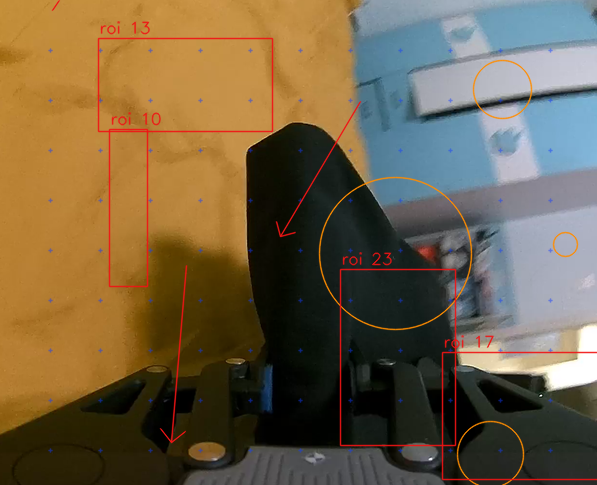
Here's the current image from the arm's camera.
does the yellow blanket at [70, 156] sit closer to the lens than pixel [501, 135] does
yes
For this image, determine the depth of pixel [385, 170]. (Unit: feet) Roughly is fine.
6
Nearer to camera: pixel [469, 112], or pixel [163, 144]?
pixel [163, 144]
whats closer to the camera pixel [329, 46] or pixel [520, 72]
pixel [329, 46]
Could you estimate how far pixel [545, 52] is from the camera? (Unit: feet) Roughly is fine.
5
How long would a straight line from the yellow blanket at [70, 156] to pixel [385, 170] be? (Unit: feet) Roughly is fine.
6
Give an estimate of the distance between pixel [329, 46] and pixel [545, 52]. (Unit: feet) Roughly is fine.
5
